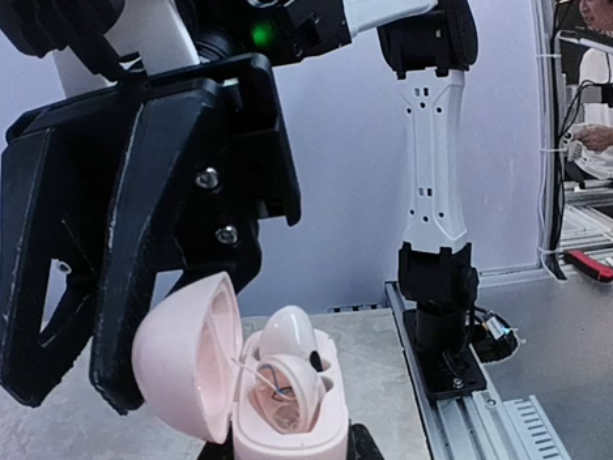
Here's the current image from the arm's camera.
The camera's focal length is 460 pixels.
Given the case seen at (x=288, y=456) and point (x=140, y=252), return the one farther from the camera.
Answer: Point (x=140, y=252)
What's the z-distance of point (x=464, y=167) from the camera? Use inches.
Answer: 28.0 inches
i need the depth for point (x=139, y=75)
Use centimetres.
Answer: 14.2 centimetres
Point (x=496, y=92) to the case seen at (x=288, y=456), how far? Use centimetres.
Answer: 72.2 centimetres
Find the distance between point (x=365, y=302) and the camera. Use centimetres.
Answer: 78.9 centimetres
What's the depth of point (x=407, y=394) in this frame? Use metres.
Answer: 0.491 metres
